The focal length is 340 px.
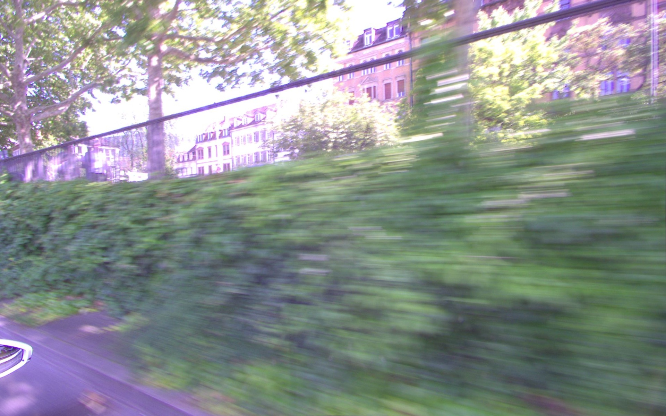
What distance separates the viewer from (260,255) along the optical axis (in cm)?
281

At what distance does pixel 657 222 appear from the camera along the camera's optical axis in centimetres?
177

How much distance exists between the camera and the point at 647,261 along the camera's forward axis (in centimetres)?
171

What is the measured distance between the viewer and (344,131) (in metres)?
3.23

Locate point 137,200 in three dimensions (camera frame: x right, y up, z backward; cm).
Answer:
(-251, 18, -436)

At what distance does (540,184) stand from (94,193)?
4.91m

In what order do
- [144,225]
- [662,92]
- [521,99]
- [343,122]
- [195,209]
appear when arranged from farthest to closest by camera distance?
[144,225], [195,209], [343,122], [521,99], [662,92]

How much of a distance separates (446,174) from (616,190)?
89 cm

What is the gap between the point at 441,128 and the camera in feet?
8.67

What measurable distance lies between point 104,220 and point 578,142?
516cm

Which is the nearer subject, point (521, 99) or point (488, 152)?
point (488, 152)

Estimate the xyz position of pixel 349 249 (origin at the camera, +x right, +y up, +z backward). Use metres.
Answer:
(0.11, -0.22, -2.26)

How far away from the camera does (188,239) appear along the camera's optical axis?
138 inches

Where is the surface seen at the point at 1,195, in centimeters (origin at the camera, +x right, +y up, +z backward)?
(-650, 37, -668)

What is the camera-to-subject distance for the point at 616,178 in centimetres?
185

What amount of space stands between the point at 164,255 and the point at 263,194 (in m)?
1.76

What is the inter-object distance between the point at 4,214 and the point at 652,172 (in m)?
8.54

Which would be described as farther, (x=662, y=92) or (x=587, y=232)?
(x=662, y=92)

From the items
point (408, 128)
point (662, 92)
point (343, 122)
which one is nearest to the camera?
point (662, 92)

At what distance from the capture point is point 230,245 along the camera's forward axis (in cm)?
309

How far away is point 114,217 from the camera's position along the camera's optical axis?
4.26 m

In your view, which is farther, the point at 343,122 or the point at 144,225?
the point at 144,225

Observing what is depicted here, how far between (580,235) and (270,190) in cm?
224
